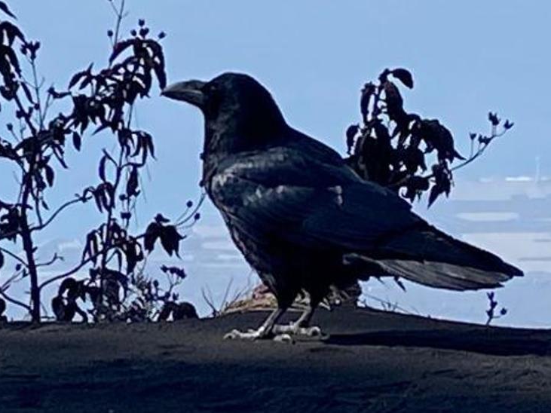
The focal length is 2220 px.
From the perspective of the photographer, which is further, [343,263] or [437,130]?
[437,130]

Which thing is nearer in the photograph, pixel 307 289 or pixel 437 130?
pixel 307 289

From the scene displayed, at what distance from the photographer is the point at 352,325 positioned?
8.72 metres

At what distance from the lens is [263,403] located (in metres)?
6.81

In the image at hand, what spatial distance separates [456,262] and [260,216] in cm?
82

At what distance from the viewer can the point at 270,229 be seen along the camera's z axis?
26.3 ft

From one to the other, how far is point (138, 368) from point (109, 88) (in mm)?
3406

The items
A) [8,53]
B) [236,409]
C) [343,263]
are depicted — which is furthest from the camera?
[8,53]

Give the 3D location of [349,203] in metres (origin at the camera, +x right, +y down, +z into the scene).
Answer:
(0.26, -0.01, 7.95)

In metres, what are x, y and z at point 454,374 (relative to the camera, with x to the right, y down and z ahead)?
(0.59, 0.55, 7.33)

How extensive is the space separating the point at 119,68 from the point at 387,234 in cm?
314

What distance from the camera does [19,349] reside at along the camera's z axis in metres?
7.94

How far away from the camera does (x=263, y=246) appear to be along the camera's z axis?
8.09m

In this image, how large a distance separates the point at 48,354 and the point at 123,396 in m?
0.93

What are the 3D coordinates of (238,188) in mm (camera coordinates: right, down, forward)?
(-135, -68, 8132)

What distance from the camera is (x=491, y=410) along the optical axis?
6662 mm

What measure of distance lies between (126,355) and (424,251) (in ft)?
3.63

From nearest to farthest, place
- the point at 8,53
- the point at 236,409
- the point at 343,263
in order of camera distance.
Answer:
the point at 236,409
the point at 343,263
the point at 8,53

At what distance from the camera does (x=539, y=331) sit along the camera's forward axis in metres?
8.55

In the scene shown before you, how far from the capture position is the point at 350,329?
28.1ft

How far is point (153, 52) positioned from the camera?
34.5ft

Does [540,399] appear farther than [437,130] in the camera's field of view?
No

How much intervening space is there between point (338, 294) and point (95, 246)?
68.3 inches
